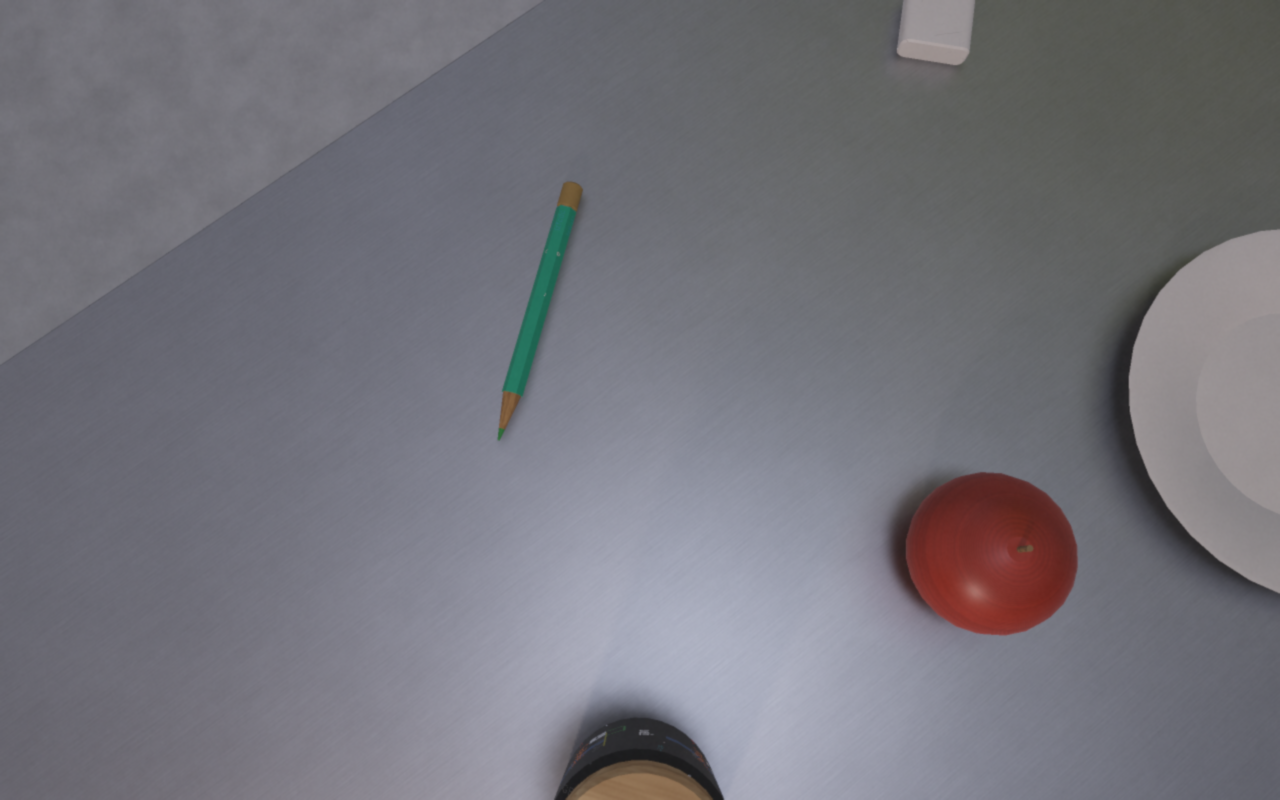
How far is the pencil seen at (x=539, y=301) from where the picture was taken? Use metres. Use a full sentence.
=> From the look of it, the pencil seen at (x=539, y=301) is 0.454 m from the camera.
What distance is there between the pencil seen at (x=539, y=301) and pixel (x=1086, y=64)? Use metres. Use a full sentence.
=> As the crow flies, the pencil seen at (x=539, y=301) to pixel (x=1086, y=64) is 0.323 m.
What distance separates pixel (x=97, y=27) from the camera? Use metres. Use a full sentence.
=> The picture puts pixel (x=97, y=27) at a depth of 1.246 m.
